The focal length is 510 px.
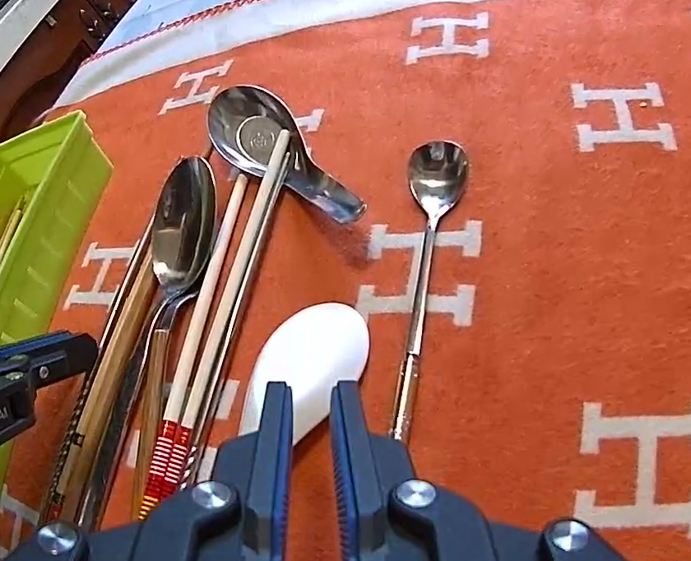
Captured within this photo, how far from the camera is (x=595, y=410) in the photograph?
0.473 feet

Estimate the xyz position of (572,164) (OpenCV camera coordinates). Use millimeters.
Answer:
(95, -47, 190)

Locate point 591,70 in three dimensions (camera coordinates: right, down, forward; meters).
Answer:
(0.122, -0.101, 0.210)

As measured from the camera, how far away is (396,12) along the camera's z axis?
281 millimetres

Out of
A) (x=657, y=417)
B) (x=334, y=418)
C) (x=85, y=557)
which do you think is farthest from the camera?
(x=657, y=417)

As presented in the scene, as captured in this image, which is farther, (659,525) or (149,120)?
(149,120)

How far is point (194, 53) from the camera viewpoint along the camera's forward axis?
345 mm

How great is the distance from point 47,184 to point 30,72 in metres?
0.316

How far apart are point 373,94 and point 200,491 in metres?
0.221

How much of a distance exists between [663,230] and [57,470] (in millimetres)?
276

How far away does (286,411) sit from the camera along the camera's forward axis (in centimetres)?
11.3

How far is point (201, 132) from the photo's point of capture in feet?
0.941

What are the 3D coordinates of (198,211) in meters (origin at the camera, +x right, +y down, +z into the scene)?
(-0.065, -0.031, 0.217)

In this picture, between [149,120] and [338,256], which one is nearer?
[338,256]

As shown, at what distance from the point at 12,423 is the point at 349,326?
12.4 cm

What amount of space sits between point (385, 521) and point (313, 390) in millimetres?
93

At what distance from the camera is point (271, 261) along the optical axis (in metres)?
0.218

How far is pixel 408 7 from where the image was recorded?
0.920 ft

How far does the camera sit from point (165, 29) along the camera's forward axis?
0.390 meters

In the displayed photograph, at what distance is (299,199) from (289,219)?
1.2 cm

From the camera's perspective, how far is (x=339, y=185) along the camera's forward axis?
21.2cm

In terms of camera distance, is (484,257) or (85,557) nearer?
(85,557)

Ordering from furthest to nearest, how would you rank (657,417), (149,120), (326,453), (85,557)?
1. (149,120)
2. (326,453)
3. (657,417)
4. (85,557)
